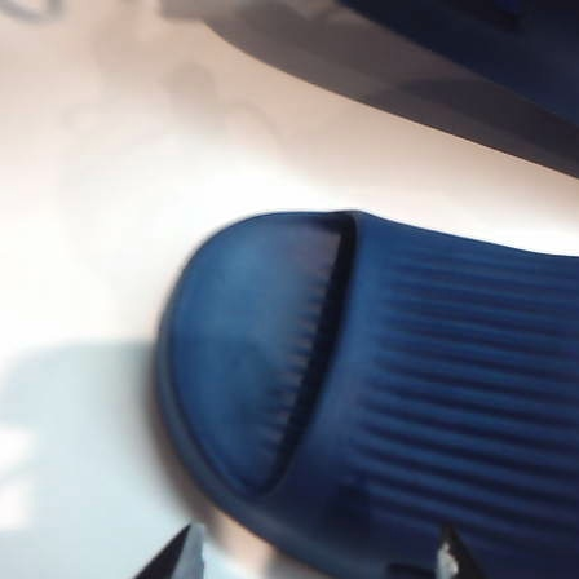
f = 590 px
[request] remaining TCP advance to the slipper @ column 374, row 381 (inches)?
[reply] Approximately 2.4 inches.
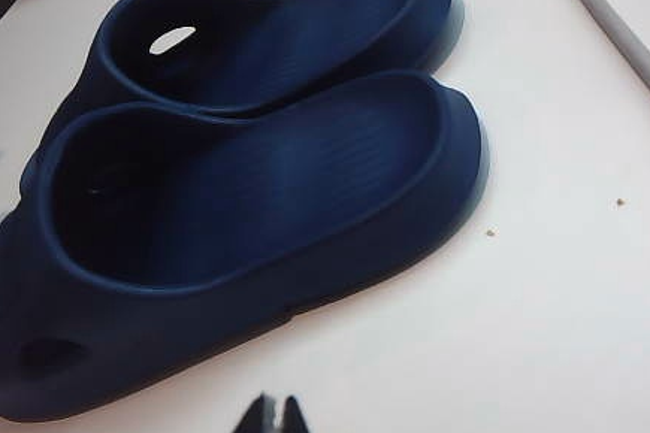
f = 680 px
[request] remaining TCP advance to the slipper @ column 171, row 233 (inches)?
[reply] Approximately 6.6 inches.
